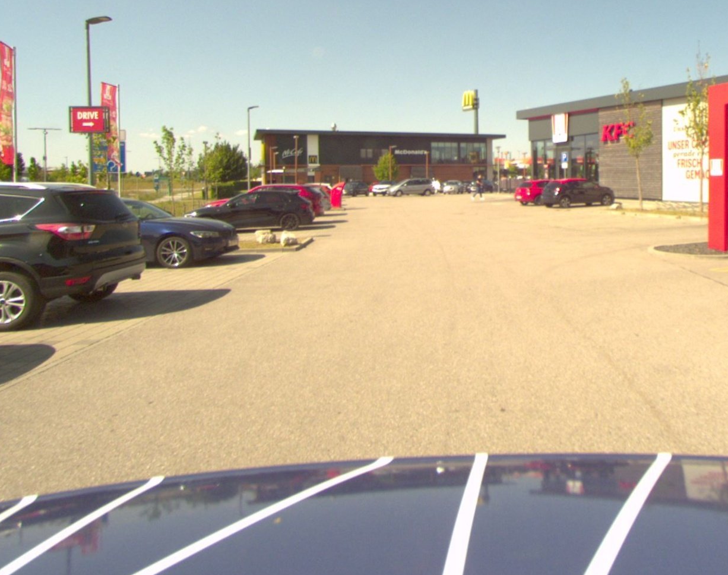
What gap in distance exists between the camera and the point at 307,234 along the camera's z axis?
19091 mm

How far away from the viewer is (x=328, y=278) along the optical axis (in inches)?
411

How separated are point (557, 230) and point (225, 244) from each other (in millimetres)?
10131

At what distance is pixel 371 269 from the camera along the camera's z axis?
11015mm

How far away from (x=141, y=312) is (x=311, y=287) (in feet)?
8.01

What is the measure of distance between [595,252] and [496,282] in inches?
153

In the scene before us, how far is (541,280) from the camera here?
8727 millimetres

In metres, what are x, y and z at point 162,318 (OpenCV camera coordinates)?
(-2.55, 0.34, 8.16)

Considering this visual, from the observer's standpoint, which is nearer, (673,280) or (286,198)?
(673,280)

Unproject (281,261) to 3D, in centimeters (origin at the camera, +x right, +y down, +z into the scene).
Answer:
(-176, -65, 1313)

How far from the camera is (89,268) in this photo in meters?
7.30

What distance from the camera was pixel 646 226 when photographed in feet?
54.1

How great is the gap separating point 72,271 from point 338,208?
2499 cm

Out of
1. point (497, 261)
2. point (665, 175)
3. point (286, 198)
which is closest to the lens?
point (497, 261)

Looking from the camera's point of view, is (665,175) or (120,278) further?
(665,175)

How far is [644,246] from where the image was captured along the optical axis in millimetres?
11975

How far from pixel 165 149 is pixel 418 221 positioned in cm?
1595

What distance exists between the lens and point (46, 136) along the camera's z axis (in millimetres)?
56673

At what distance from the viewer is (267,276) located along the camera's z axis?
36.3 feet

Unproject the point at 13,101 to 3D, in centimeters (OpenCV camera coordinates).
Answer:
(-1172, -655, 2077)

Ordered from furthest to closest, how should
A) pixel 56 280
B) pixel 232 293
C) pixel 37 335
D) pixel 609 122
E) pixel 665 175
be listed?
pixel 609 122 → pixel 665 175 → pixel 232 293 → pixel 37 335 → pixel 56 280

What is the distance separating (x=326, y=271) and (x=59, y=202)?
4.79 metres

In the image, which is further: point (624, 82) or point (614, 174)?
point (614, 174)
